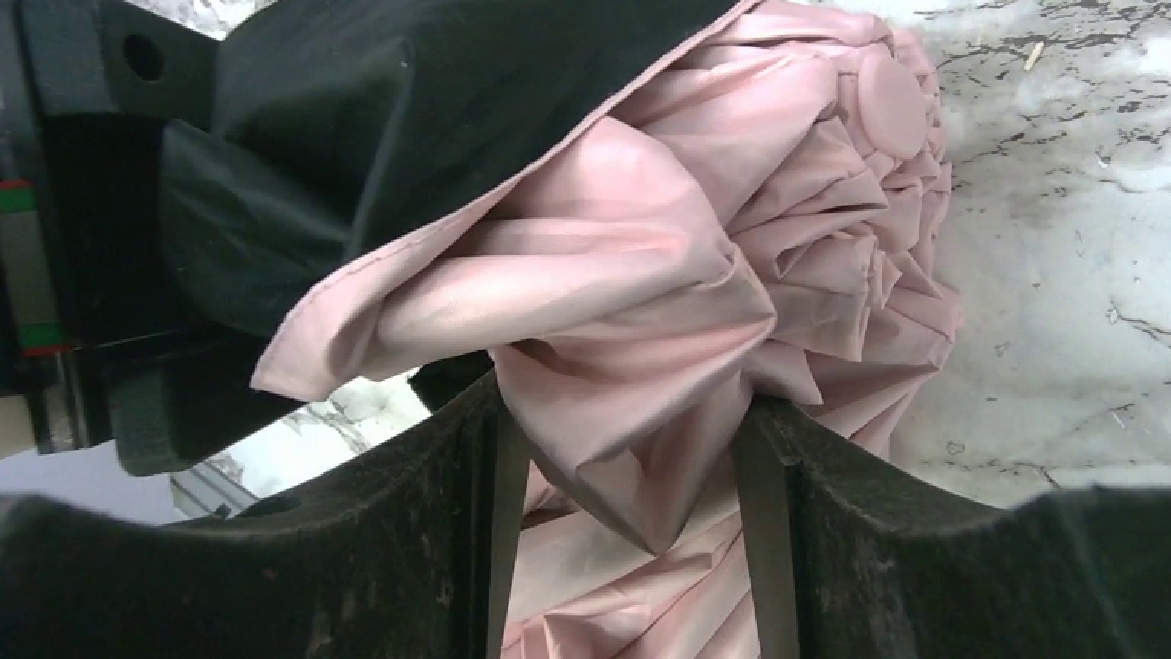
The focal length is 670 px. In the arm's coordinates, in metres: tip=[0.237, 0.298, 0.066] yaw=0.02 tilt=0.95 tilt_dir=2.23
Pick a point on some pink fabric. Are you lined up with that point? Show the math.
Pink fabric: pixel (690, 268)
Where the gripper would land if lowered straight down: (752, 339)
Offset right in the image ≈ 0.049 m, ignoring height (the point only appears left of the landing spot because of the viewpoint)
Offset up in the image ≈ 0.033 m
Image right, in the arm's axes = (cos(yaw), sin(yaw)) = (cos(0.02), sin(0.02)) = (1.000, 0.020)
Image up, in the arm's axes = (-sin(yaw), cos(yaw)) = (-0.020, 1.000)
Move = offset right × image right + offset up × image up = 0.049 × (1.000, 0.020) + 0.033 × (-0.020, 1.000) = (0.048, 0.034) m
Goal = tip + move = (0.237, 0.298) + (0.048, 0.034) = (0.285, 0.332) m
Distance to move = √(0.048² + 0.034²) = 0.059 m
Lined up (within 0.02 m)? 0.059 ≥ 0.02, so no
